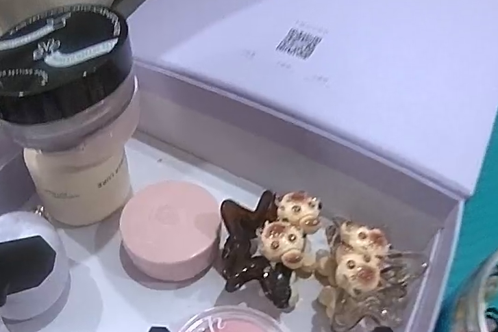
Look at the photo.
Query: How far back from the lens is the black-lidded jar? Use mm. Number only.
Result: 131
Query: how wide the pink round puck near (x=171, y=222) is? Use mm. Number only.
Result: 47
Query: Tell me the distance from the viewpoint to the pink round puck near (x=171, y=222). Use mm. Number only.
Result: 195
